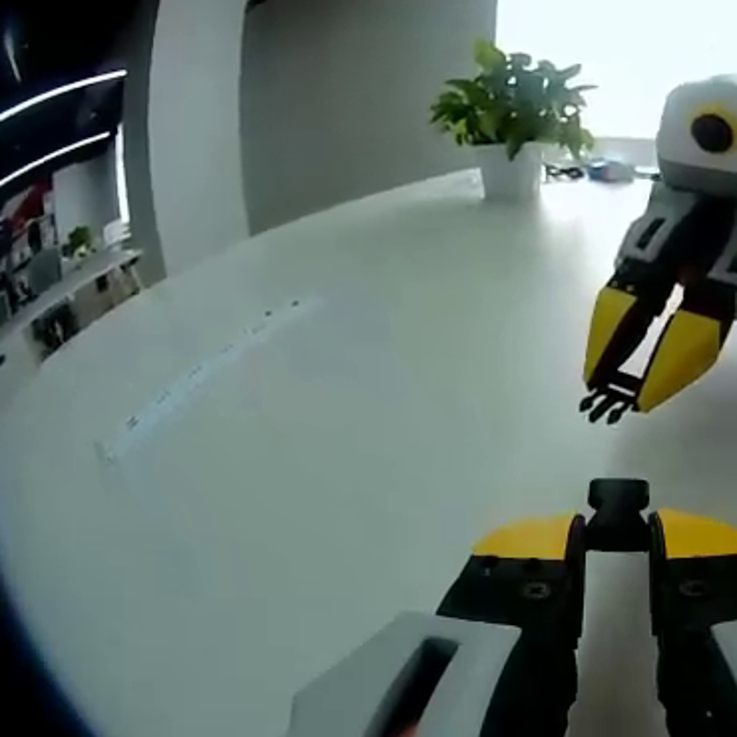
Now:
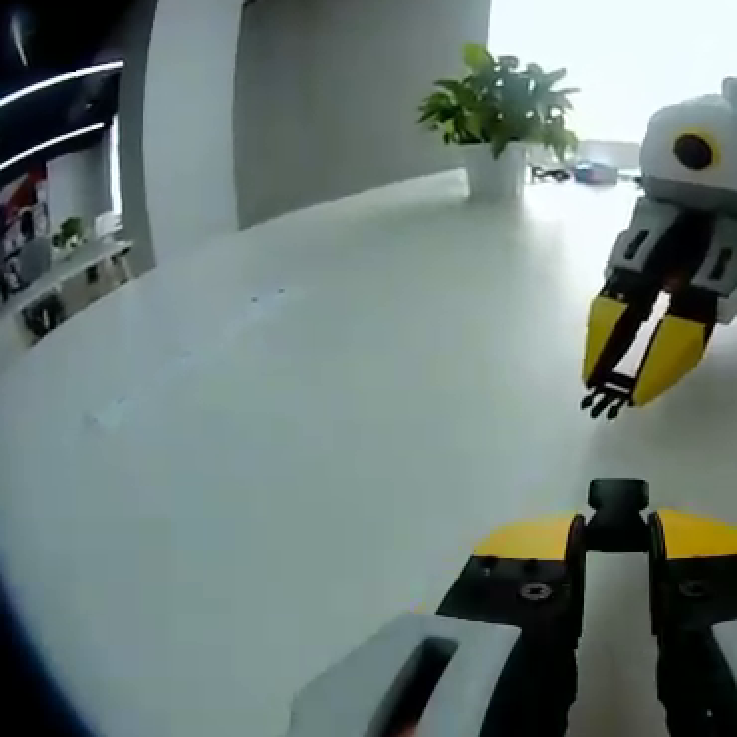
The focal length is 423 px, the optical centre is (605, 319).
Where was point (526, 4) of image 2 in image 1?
[534, 3]
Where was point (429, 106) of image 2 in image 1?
[440, 107]
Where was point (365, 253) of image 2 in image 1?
[380, 258]
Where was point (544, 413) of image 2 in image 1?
[571, 423]
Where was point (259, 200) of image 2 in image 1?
[270, 205]
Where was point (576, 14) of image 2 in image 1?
[584, 12]
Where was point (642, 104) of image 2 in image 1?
[653, 100]
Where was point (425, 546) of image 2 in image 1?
hidden
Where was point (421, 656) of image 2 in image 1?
on the gripper
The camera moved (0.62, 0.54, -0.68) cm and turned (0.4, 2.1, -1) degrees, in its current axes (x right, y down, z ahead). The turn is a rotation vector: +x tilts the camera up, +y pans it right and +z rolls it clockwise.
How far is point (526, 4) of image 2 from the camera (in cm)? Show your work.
Match in image 1: (534, 3)
Lens distortion: too large to triangulate
Estimated depth ≈ 193.8 cm
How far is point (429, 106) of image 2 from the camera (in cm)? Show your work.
Match in image 1: (440, 107)
Lens distortion: too large to triangulate
Estimated depth ≈ 82.9 cm
